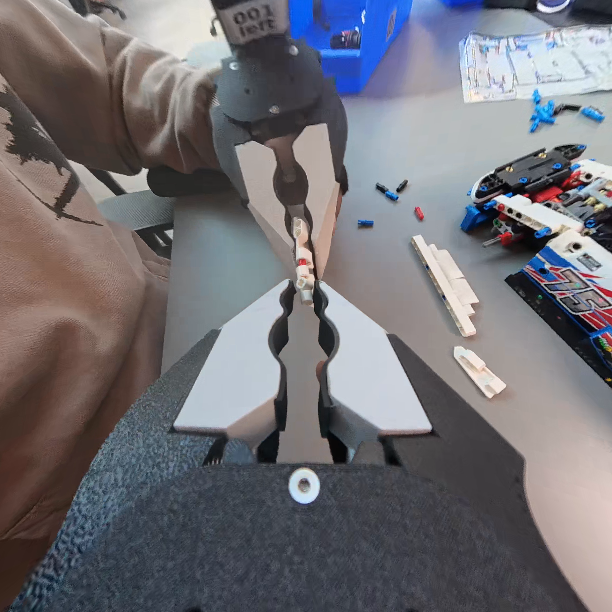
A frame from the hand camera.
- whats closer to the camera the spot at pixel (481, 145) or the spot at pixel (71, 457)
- the spot at pixel (71, 457)
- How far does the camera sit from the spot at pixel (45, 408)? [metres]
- 0.175 m
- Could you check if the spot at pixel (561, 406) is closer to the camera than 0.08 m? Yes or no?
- no
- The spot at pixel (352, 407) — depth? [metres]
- 0.068 m
